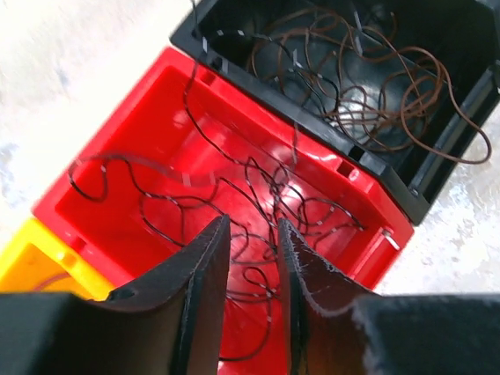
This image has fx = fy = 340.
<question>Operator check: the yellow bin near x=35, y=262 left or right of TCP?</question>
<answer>Left</answer>
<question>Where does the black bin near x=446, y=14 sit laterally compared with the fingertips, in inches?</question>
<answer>Right: 4.4 inches</answer>
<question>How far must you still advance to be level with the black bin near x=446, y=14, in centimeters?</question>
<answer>11.7 centimeters</answer>
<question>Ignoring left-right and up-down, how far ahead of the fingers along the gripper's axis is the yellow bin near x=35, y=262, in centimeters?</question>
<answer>0.7 centimeters</answer>
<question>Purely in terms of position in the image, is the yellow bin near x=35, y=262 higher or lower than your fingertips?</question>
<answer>Lower</answer>
